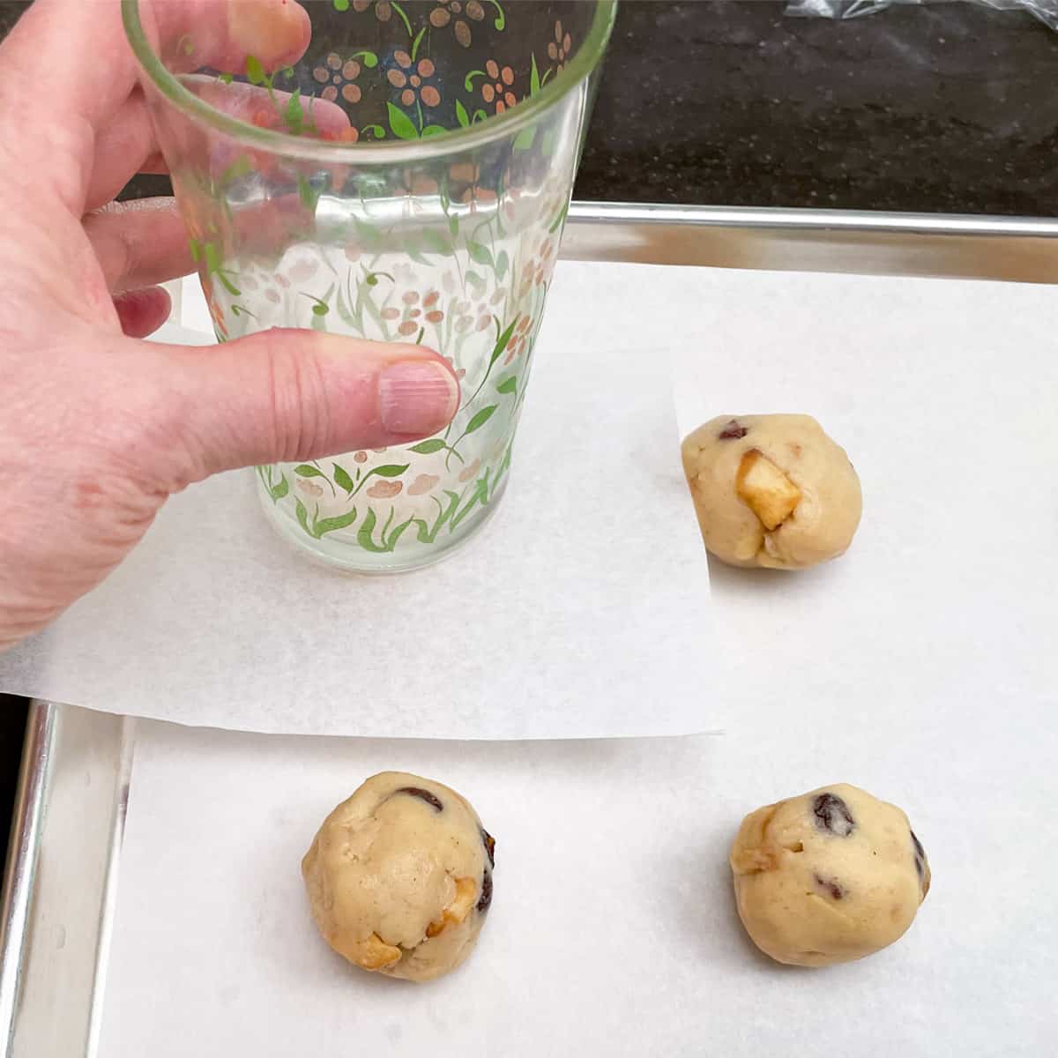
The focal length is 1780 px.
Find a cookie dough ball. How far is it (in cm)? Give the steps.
Pixel: (401, 877)
Edges: (398, 771), (403, 977)
Apparent size = sqrt((403 - 398)^2 + (977 - 771)^2) = 206 px
True size ≈ 4.1 cm
Depth = focal length * true size / apparent size = 1780 * 4.1 / 206 = 35.4 cm
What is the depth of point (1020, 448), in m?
0.444
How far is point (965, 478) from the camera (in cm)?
43.9
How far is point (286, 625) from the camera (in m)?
0.397
